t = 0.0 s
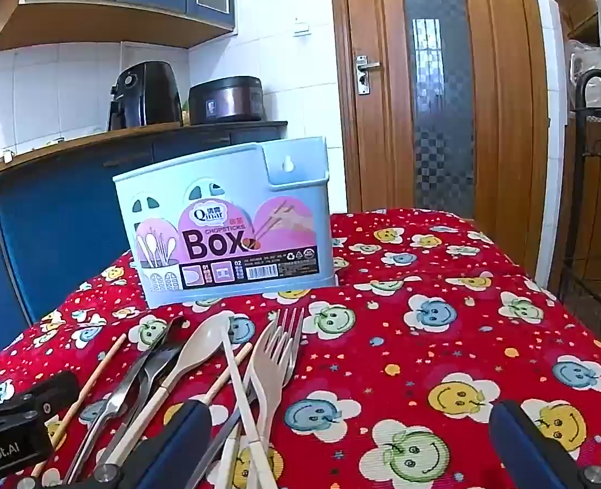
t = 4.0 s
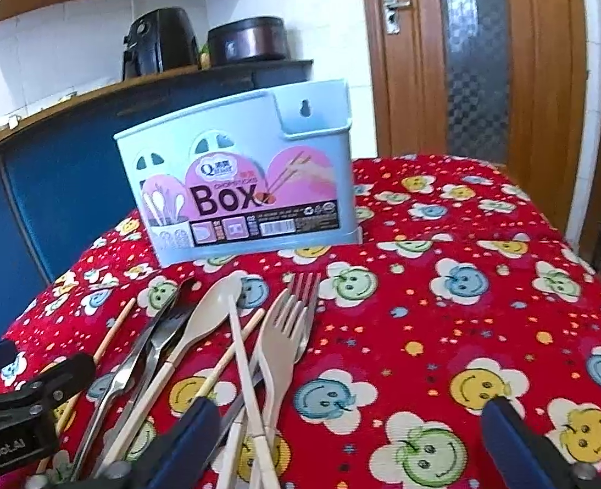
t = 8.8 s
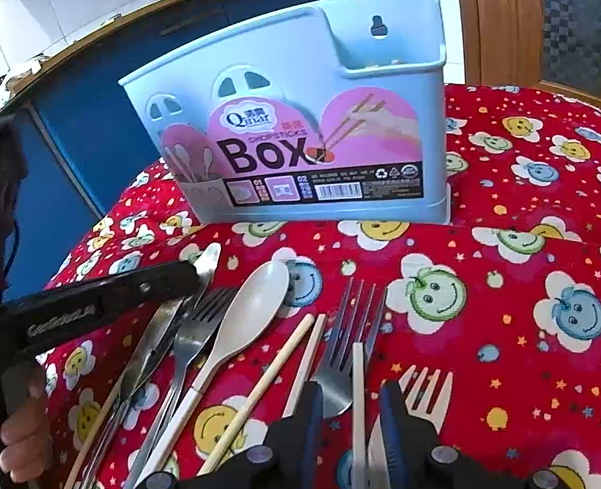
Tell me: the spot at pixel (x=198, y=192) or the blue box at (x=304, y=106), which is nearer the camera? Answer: blue box at (x=304, y=106)
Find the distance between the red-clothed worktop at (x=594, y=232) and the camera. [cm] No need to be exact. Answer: 15
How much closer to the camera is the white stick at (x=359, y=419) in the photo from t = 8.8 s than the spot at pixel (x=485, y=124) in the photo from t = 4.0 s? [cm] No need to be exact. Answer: 103
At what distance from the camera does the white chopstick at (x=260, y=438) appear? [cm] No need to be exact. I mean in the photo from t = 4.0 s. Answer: 12
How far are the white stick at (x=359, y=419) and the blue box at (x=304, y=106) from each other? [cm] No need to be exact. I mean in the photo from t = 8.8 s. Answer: 14
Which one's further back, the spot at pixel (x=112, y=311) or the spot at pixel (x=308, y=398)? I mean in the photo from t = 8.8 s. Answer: spot at pixel (x=112, y=311)
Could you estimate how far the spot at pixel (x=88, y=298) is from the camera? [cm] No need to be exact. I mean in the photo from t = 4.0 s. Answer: 27
